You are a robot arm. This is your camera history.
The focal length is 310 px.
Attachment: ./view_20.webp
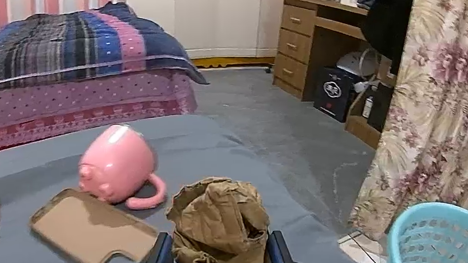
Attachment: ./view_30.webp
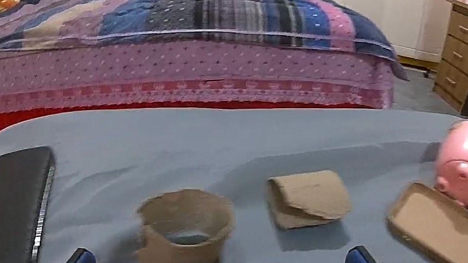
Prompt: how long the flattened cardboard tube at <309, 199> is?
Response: 2.5in

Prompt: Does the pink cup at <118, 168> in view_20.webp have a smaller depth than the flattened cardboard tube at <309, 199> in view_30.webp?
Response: No

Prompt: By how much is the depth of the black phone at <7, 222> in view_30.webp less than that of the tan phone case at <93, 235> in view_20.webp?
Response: 3.5in

